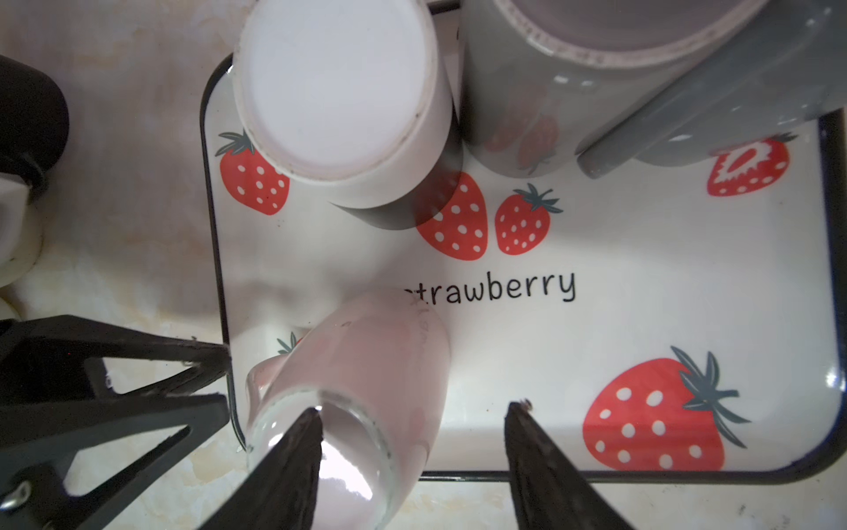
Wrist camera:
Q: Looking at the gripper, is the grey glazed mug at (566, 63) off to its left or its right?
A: right
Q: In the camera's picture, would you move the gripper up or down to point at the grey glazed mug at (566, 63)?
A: up
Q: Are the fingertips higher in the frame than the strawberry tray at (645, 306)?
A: no
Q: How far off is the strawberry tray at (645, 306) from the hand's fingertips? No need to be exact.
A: 16 centimetres
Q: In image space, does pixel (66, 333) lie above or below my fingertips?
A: above
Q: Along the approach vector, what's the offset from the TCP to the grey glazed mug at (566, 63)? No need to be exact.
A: 2 centimetres
